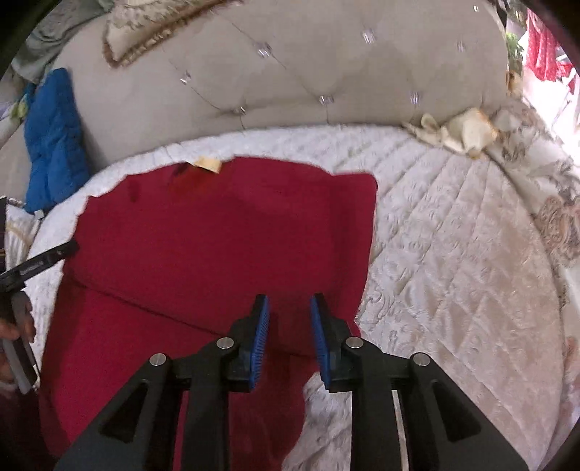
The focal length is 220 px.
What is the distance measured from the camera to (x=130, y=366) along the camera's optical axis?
0.132 meters

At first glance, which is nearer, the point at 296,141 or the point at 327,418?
the point at 327,418

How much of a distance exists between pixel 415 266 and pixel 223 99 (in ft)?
1.242

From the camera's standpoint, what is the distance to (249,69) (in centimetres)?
26.8

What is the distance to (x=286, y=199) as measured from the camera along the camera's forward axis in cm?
18.6

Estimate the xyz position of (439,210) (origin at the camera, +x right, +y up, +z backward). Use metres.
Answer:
(0.148, 0.033, -0.186)

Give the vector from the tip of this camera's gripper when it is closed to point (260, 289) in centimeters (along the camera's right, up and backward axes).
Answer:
(-2.2, 0.5, -1.7)

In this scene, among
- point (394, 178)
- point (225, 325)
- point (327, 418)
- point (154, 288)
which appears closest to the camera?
point (327, 418)

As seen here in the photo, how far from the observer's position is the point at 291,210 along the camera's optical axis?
0.579ft

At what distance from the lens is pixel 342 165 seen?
0.244 m

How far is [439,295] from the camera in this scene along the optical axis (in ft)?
0.456

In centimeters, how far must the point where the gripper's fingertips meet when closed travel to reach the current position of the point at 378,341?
6.5

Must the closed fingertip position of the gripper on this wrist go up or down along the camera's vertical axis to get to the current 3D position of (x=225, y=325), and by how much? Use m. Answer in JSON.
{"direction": "down", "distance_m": 0.019}

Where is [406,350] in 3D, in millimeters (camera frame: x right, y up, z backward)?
(78, -72, -122)

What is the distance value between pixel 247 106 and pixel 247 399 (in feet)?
1.297

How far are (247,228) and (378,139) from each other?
0.231 metres

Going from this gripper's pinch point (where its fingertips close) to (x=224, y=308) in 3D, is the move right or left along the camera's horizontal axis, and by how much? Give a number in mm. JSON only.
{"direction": "left", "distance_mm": 47}

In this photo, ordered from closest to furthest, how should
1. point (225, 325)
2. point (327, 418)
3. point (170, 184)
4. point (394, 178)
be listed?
point (327, 418)
point (225, 325)
point (394, 178)
point (170, 184)

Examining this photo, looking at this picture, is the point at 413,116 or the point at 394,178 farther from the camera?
the point at 413,116

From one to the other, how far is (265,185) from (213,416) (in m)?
0.189

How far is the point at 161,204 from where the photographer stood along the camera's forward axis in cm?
23.4

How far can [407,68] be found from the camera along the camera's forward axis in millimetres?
225

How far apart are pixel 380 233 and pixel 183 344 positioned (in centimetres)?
18.4

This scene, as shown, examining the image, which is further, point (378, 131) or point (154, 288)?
point (378, 131)

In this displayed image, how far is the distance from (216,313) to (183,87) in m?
0.399

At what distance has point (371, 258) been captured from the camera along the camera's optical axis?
170 millimetres

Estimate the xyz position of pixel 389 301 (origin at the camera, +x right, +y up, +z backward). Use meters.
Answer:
(0.071, -0.042, -0.146)
